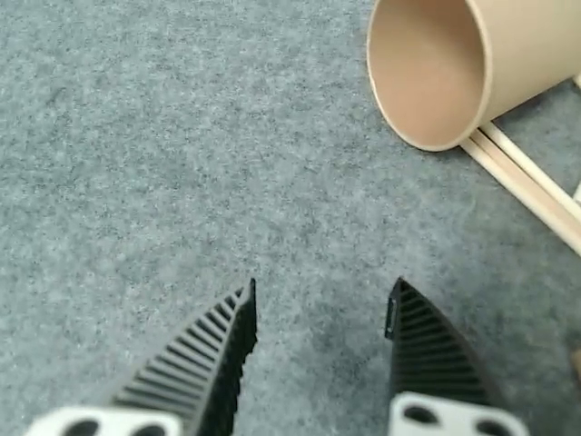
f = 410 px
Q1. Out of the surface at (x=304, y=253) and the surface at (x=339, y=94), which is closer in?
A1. surface at (x=304, y=253)

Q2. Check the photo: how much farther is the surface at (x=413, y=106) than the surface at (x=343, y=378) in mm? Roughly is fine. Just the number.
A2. 38

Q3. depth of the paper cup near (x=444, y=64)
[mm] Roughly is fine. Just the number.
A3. 201

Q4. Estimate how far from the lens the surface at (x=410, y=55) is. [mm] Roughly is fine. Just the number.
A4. 201

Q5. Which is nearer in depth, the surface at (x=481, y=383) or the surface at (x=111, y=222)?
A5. surface at (x=481, y=383)

